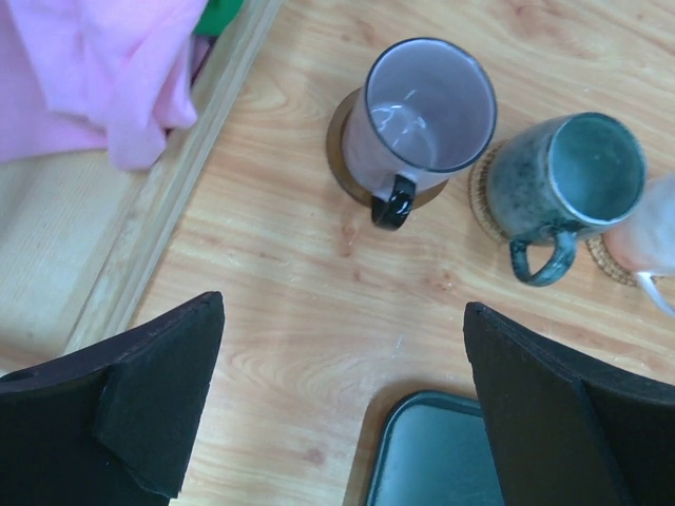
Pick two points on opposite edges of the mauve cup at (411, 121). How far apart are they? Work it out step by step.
Physical size ≈ 11.5 cm
Opposite edges: (350, 175), (478, 63)
Apparent size = √((478 - 350)² + (175 - 63)²) = 170 px
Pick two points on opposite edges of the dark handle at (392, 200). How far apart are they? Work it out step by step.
Physical size ≈ 3.5 cm
Opposite edges: (380, 227), (404, 178)
Apparent size = √((404 - 380)² + (227 - 178)²) = 55 px
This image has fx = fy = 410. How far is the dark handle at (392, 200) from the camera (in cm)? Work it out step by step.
Distance from the camera = focal length × physical size / apparent size = 410 × 3.5 / 55 = 26.1 cm
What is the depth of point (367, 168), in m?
0.28
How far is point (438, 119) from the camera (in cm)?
32.3
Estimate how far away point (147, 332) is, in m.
0.10
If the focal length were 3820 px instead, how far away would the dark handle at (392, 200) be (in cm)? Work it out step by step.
Distance from the camera = focal length × physical size / apparent size = 3820 × 3.5 / 55 = 243.1 cm
